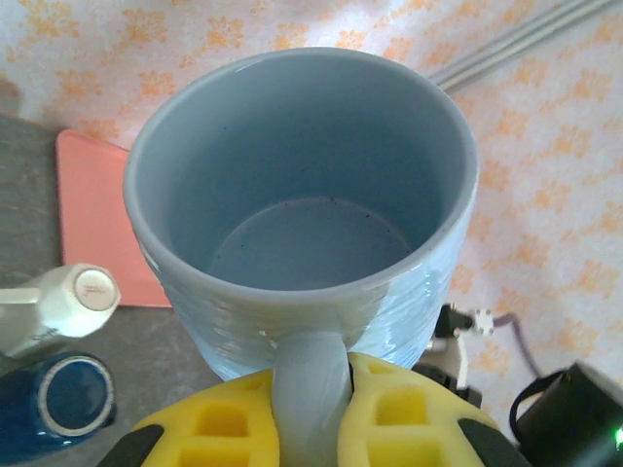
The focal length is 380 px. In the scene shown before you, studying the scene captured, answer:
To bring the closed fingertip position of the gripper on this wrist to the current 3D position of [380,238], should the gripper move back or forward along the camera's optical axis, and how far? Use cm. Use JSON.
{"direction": "forward", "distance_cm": 5.7}

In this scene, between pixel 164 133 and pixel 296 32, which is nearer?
pixel 164 133

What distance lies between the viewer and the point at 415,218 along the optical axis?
138mm

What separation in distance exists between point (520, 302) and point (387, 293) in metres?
0.64

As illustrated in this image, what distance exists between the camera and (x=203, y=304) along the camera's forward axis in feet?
0.28

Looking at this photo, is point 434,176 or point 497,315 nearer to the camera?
point 434,176

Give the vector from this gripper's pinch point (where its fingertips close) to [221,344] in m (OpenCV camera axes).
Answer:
(-0.023, -0.007, 0.003)

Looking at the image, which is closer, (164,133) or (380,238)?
(164,133)

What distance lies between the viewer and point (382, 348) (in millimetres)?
99

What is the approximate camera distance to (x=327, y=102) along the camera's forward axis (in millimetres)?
132

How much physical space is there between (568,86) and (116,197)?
75.5 cm

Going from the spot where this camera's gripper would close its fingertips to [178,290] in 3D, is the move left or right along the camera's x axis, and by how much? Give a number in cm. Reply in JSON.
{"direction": "left", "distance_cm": 3.1}

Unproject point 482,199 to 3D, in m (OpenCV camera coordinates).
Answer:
(0.307, -0.060, 0.666)

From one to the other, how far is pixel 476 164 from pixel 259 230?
3.46 inches

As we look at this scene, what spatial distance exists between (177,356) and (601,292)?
0.65 meters

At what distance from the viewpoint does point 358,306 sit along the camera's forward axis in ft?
0.26

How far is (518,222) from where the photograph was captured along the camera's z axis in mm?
636

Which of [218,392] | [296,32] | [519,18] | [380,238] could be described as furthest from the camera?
[519,18]

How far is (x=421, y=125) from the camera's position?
11.8cm

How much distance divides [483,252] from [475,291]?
0.07 m

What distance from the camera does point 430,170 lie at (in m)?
0.12

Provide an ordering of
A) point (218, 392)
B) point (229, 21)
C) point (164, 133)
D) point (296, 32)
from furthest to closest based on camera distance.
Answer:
1. point (296, 32)
2. point (229, 21)
3. point (164, 133)
4. point (218, 392)

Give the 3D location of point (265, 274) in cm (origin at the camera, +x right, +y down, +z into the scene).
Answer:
(-1.6, 1.6, 14.7)

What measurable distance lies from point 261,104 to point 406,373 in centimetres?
9.6

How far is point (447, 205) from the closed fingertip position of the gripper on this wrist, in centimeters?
6.1

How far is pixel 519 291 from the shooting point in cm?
62.3

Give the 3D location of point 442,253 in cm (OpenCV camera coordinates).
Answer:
(3.0, 0.4, 8.6)
